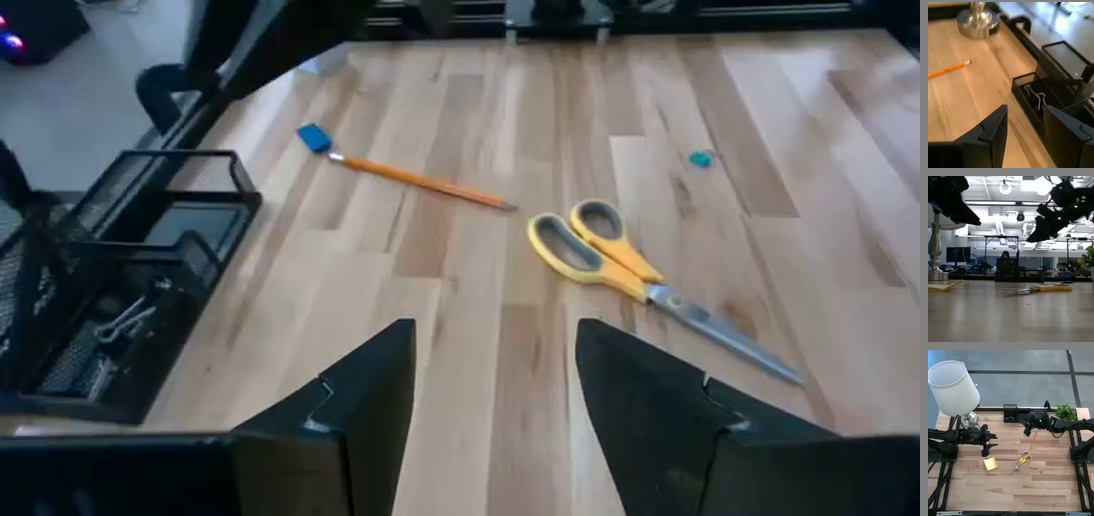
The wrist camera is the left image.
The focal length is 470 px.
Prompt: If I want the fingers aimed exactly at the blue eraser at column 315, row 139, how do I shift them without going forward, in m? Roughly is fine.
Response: left 0.15 m; up 0.01 m

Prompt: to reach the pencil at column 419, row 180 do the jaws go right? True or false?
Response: false

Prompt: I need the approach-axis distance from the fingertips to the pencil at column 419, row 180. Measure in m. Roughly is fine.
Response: 0.30 m

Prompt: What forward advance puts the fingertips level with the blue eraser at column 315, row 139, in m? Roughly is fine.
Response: 0.36 m

